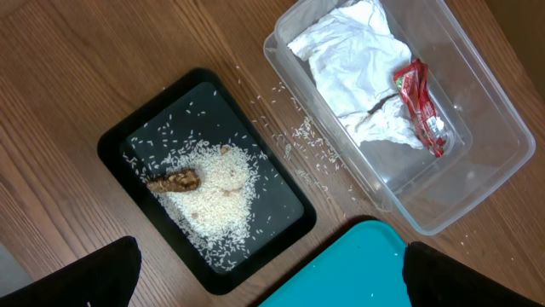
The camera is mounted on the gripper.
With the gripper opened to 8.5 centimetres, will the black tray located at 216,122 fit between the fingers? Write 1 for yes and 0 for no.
0
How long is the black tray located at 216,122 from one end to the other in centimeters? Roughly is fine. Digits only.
29
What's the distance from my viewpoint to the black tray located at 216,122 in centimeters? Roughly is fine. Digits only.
40
